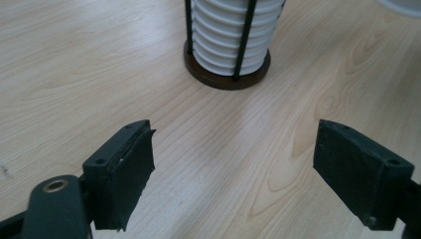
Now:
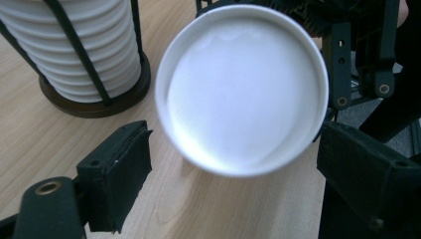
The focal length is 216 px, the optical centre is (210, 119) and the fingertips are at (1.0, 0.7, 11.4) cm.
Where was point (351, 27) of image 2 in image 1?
out of view
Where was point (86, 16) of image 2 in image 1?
out of view
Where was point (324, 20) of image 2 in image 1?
out of view
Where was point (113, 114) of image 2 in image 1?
[236, 89]
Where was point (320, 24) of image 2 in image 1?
out of view
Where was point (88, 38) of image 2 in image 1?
[259, 15]
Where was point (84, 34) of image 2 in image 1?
[259, 11]
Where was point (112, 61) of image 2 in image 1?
[259, 40]
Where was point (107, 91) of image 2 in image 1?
[241, 67]
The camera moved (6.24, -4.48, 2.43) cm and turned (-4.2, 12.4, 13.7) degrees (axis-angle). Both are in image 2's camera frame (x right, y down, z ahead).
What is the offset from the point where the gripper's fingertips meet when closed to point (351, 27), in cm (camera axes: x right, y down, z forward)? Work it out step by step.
Match in image 1: out of view, so can't triangulate
Estimated depth: about 12.9 cm
Right of the camera = (x - centre x) * depth / focal length = (351 - 210) * 12.9 / 216 = 8.4 cm
Down from the camera = (y - centre y) * depth / focal length = (27 - 119) * 12.9 / 216 = -5.5 cm
From the fingertips = (right, down, depth) - fingertips = (8.4, -5.5, 12.9) - (1.0, 0.7, 11.4) = (7.4, -6.2, 1.5) cm
Is that point where the fingertips would close? no
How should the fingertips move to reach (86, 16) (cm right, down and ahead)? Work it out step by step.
Match in image 1: out of view, so can't triangulate
Estimated depth: about 13.7 cm
Right of the camera = (x - centre x) * depth / focal length = (86 - 210) * 13.7 / 216 = -7.9 cm
Down from the camera = (y - centre y) * depth / focal length = (16 - 119) * 13.7 / 216 = -6.5 cm
From the fingertips = (right, down, depth) - fingertips = (-7.9, -6.5, 13.7) - (1.0, 0.7, 11.4) = (-8.9, -7.2, 2.3) cm
Is that point where the fingertips would close? no
